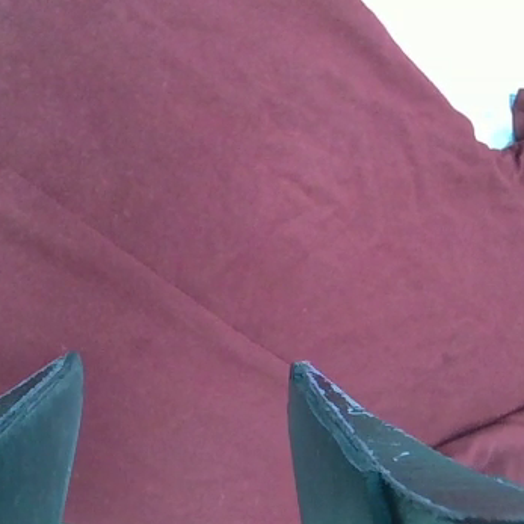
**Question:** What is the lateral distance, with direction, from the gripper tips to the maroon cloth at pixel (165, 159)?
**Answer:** Left 18 mm

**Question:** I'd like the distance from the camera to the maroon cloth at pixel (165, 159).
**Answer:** 300 mm

